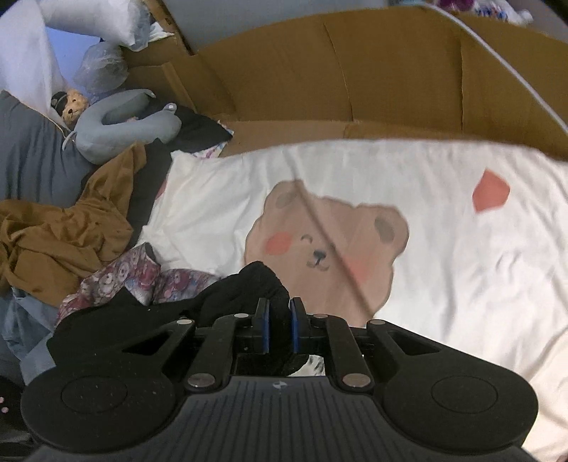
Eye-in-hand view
> Please report the distance between the lens and the spot at pixel 133,193. Use centimeters. Say it as you would aloud.
Forty-four centimetres.
> Please report the distance between the lens and the bear-print bedsheet @ 444,249. Use centimeters. Say it as you would aloud.
Twenty-six centimetres.
> Please report the distance between the lens and the spot at pixel 86,186. Use centimeters. Say it as you would aloud.
Forty-four centimetres.
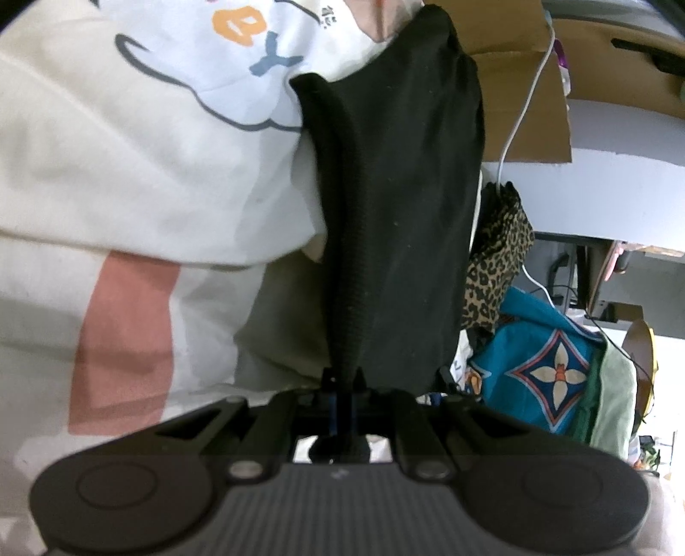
> Please report the distance between the lens and the spot at pixel 208,208. Use centimeters. Say it as you would aloud.
Twelve centimetres.
> Please report the distance between the lens and the spot at pixel 245,321. Use centimeters. Say it as you would aloud.
Fifteen centimetres.
> Please report the distance between the lens and the spot at pixel 589,119. Use centimeters. Say it as you would aloud.
Fifty centimetres.
